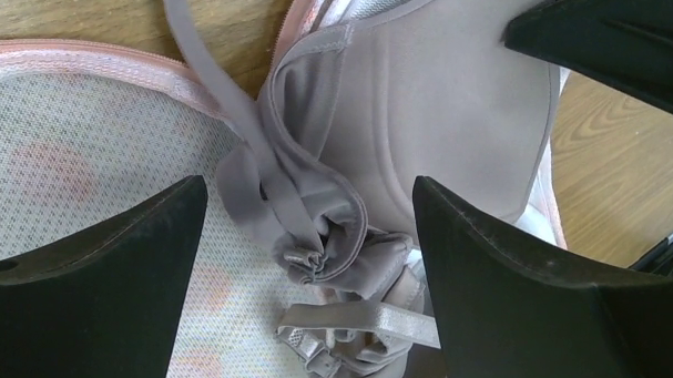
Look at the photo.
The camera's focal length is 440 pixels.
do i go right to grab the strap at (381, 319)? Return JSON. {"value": true}
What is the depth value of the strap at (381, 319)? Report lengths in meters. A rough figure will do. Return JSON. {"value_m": 0.17}
